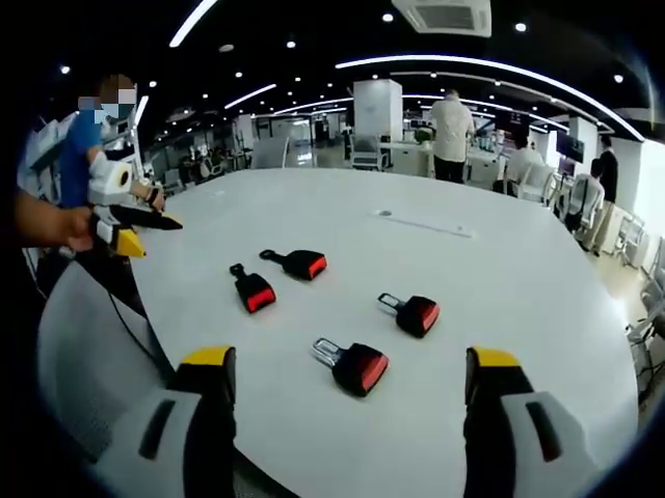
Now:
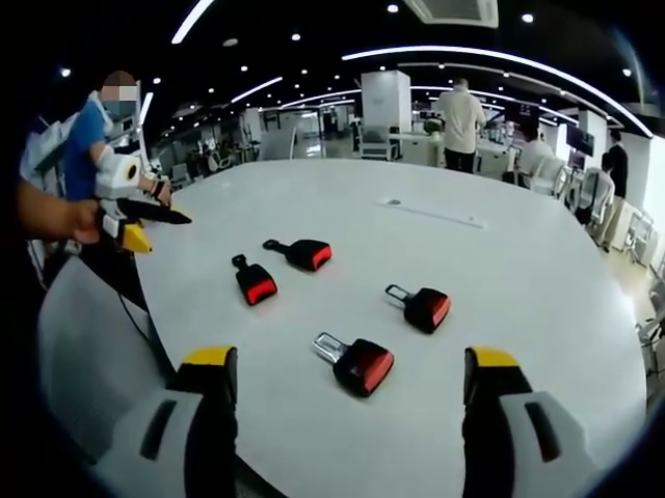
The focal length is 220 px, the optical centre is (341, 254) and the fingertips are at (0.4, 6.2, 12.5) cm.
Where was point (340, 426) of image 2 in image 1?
[339, 425]
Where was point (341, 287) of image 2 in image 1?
[336, 296]
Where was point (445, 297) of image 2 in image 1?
[434, 304]
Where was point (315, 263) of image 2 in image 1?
[311, 272]
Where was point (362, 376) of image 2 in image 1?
[359, 377]
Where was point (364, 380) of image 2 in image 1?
[361, 381]
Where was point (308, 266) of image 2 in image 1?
[304, 275]
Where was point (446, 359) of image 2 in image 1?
[437, 362]
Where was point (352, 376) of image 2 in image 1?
[350, 378]
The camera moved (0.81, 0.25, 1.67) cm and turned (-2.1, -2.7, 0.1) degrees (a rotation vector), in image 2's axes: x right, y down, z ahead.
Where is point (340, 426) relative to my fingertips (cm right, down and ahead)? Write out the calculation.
Match in image 1: (339, 425)
Lens distortion: significant, but it mostly cancels in the depth
Without the rotation = (339, 425) rotated by (2.1, 2.7, -0.1) degrees = (350, 413)
Shift in y = 413 - 426 = -13 px
Pixels from centre = 413 - 254 = 159 px
Depth = (focal length * move down - pixels from centre * move ahead) / shift = (220 * 0.25 - 159 * 1.67) / (-13) = (55 - 265.53) / (-13) = -210.53 / (-13) = 16.2 cm
Right of the camera: about -0.1 cm
Down from the camera: about 16.5 cm
Offset = (right, down, depth) - fingertips = (-0.1, 16.5, 16.2) - (0.4, 6.2, 12.5) = (-0.5, 10.3, 3.7) cm
Between the fingers? no
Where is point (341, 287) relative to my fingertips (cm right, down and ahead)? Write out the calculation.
Match in image 1: (336, 296)
Lens distortion: small
Without the rotation = (336, 296) rotated by (2.1, 2.7, -0.1) degrees = (346, 288)
Shift in x = 346 - 341 = 5 px, too small to triangulate
Depth by eye: about 32.1 cm
Right of the camera = (x - centre x) * depth / focal length = (341 - 341) * 32.1 / 220 = 0.0 cm
Down from the camera = (y - centre y) * depth / focal length = (287 - 254) * 32.1 / 220 = 4.8 cm
Offset = (right, down, depth) - fingertips = (0.0, 4.8, 32.1) - (0.4, 6.2, 12.5) = (-0.4, -1.4, 19.6) cm
Between the fingers? no
